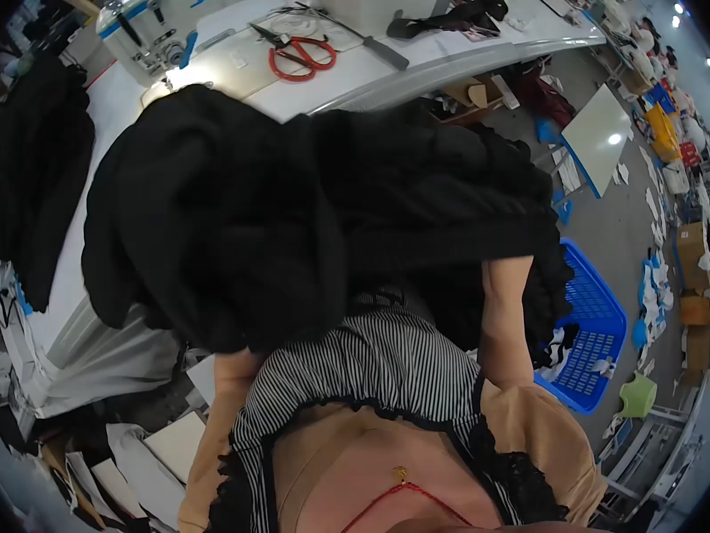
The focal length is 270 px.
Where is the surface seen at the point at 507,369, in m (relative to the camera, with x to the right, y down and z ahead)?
(0.190, 0.129, 0.285)

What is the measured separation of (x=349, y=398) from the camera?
0.19m

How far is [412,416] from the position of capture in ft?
0.58

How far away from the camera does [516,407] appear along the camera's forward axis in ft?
0.58

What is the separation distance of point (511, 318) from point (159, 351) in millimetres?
1073

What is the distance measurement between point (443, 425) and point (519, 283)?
17.2 centimetres

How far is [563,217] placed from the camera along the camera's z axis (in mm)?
1223

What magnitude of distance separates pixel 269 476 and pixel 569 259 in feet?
3.74

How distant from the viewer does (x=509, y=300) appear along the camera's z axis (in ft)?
0.86

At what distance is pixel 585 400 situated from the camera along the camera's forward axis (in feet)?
2.57

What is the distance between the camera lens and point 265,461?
156 mm

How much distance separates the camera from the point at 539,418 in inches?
6.18

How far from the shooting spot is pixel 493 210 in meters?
0.22

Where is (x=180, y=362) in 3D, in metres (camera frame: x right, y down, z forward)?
(-0.766, 0.425, 0.975)

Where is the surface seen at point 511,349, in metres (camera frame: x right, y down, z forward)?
(0.190, 0.102, 0.283)
